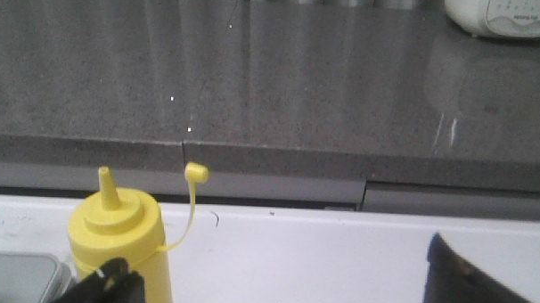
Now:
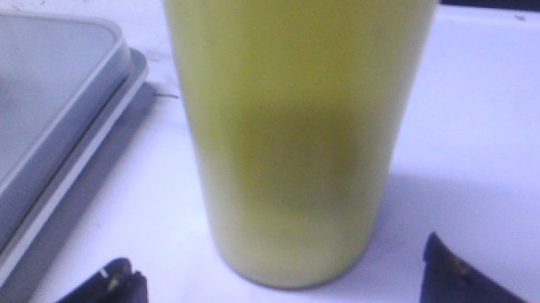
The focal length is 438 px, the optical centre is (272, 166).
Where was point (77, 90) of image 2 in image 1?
[39, 300]
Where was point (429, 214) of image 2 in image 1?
out of view
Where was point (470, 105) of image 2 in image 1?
[236, 272]
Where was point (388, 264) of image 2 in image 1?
out of view
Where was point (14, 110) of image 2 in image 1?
out of view
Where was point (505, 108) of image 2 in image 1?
[252, 272]
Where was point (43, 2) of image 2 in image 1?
[2, 221]
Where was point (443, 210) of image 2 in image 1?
out of view
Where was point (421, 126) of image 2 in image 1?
[210, 287]
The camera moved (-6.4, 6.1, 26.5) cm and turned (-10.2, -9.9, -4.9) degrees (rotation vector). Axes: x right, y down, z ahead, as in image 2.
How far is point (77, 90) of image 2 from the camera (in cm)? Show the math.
In image 1: (39, 300)
Lens distortion: small
With the camera's turn undone = (39, 300) rotated by (10.2, 9.9, 4.9) degrees = (128, 197)
Parallax in y = 197 − 90 = 107 px
Pixels from centre = 197 − 166 = 31 px
Depth = (focal length × move down − pixels from centre × move ahead) / parallax = (438 × 6.1 − 31 × 26.5) / 107 = (2671.8 − 821.5) / 107 = 1850.3 / 107 = 17.3 cm
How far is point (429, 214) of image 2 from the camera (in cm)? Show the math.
In image 1: out of view, so can't triangulate
Depth by eye ≈ 17.8 cm
